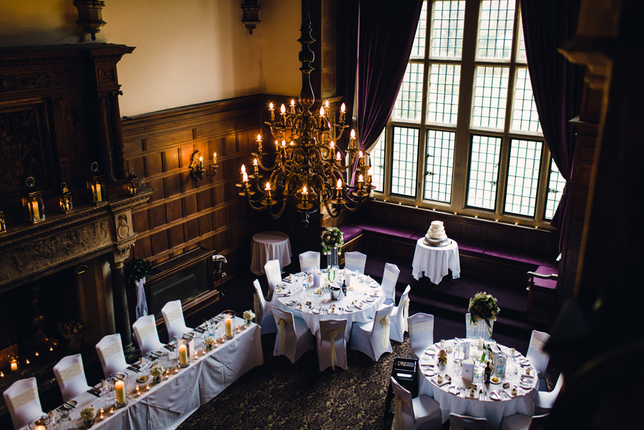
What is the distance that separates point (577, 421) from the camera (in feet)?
3.93

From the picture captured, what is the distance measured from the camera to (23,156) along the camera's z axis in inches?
268

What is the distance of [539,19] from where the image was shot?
9.02 metres

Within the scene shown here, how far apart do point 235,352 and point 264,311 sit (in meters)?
1.36

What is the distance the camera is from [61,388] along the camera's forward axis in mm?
6629

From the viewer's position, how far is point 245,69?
10633 millimetres

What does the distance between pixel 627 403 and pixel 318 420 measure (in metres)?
6.38

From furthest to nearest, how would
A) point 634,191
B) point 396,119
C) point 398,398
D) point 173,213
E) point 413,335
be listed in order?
1. point 396,119
2. point 173,213
3. point 413,335
4. point 398,398
5. point 634,191

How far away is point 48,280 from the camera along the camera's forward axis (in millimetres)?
7977

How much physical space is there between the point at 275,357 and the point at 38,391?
130 inches

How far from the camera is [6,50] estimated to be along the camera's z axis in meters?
6.25

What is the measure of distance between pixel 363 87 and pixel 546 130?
11.7ft

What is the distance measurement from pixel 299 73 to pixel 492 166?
4088 millimetres

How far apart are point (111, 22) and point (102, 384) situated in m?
5.00

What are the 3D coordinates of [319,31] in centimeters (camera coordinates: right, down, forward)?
(-5, -338, 1020)

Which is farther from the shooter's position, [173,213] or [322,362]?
[173,213]

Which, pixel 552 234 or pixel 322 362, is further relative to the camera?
pixel 552 234

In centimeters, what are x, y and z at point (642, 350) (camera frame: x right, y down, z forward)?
(63, 27, 108)

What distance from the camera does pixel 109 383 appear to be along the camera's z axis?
259 inches

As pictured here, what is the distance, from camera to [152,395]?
654cm

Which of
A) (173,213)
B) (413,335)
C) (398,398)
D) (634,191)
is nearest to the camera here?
(634,191)

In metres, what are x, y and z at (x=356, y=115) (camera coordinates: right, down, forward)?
(0.71, -2.03, 11.33)

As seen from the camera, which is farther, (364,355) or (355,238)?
(355,238)
